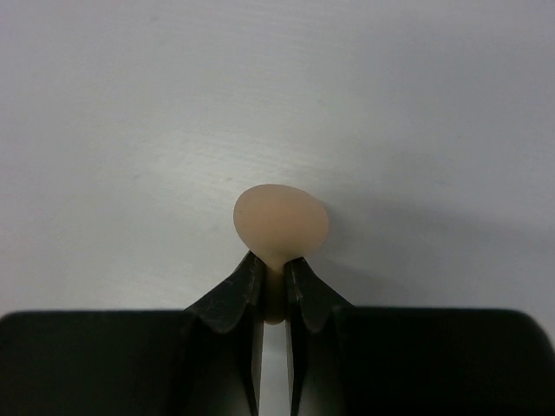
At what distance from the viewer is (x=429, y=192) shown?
16.6 cm

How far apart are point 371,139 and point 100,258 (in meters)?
0.15

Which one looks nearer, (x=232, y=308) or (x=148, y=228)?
(x=232, y=308)

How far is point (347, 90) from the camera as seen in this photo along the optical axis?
170 millimetres

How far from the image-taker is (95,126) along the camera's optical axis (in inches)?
7.12

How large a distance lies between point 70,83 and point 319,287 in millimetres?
175

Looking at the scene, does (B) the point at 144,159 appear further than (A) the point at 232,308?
Yes

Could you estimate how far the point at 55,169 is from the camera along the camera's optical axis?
18.2 cm

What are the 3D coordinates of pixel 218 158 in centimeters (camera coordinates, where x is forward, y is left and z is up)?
(17.5, 2.8, 2.5)

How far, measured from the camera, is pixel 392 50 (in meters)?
0.17

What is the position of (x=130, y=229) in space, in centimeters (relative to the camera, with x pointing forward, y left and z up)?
(17.8, 7.5, -1.2)

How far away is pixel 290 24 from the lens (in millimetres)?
173

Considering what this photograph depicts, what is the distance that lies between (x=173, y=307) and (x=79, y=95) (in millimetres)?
124

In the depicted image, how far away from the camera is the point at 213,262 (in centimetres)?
17.4

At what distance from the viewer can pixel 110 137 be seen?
0.18 meters

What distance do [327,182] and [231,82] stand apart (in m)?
0.07

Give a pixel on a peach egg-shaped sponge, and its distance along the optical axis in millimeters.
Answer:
(280, 222), 125 millimeters
